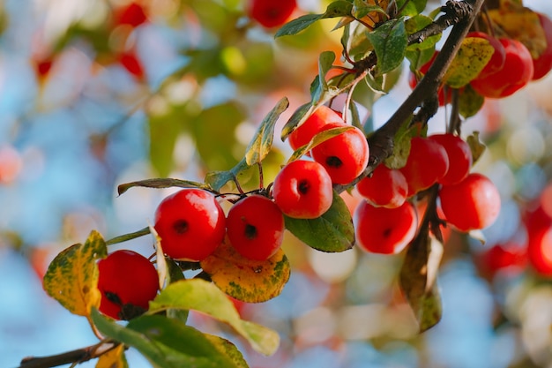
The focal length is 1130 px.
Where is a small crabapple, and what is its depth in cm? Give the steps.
Position in the image: (190, 224)
Edge pixels: (186, 259), (194, 188)
Apparent size = √((194 - 186)² + (259 - 188)²) = 71 px
Physical size ≈ 2.6 cm
Distance from the camera = focal length × physical size / apparent size = 1130 × 2.6 / 71 = 41.4 cm
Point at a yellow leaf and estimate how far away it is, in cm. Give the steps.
Position in the image: (247, 274)
Edge pixels: (201, 266), (287, 281)
Apparent size = √((287 - 201)² + (281 - 266)²) = 87 px
Physical size ≈ 3.3 cm
Distance from the camera = focal length × physical size / apparent size = 1130 × 3.3 / 87 = 42.9 cm
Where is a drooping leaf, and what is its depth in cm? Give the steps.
Position in the image: (215, 310)
Edge pixels: (167, 287), (279, 342)
Apparent size = √((279 - 167)² + (342 - 287)²) = 125 px
Physical size ≈ 4.0 cm
Distance from the camera = focal length × physical size / apparent size = 1130 × 4.0 / 125 = 36.2 cm
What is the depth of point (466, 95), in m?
0.542
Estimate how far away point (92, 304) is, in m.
0.390
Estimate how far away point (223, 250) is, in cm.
42.7
